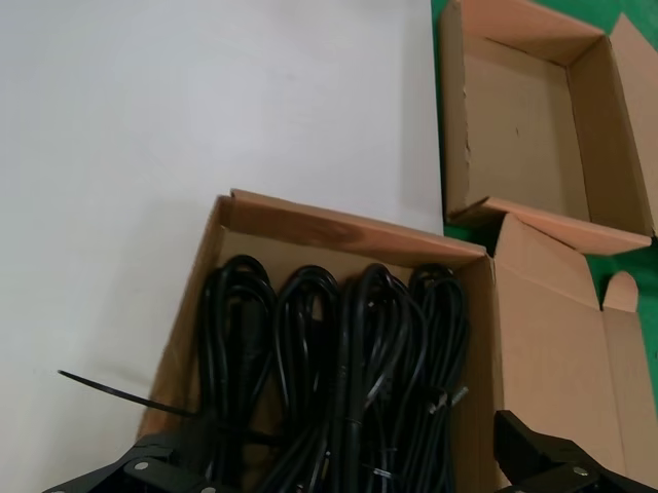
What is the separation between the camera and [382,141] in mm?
352

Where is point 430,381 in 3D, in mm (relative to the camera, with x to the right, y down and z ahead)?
(65, 87, 265)

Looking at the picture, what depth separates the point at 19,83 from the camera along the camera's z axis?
26.6 cm

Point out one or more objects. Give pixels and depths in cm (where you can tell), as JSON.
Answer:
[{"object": "cables", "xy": [339, 349]}, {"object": "box", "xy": [339, 231], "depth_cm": 26.7}]

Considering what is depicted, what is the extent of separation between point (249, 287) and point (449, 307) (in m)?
0.139

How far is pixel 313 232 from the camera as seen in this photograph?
0.894 feet

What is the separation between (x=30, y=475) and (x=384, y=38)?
16.80 inches

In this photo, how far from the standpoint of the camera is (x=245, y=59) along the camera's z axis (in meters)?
0.332

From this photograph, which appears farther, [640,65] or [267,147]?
[640,65]

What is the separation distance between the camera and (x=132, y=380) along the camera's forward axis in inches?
9.34

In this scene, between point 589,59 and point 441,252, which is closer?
point 441,252

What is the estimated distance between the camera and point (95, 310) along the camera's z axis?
0.792 ft

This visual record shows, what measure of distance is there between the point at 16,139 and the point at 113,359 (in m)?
0.156

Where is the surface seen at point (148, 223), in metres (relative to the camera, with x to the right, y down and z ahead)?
(-0.122, -0.017, 0.267)

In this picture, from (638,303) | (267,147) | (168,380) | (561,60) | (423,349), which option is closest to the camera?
(168,380)

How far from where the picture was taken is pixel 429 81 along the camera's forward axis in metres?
0.393

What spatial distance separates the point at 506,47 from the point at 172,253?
16.58 inches

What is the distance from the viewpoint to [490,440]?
25.1 cm
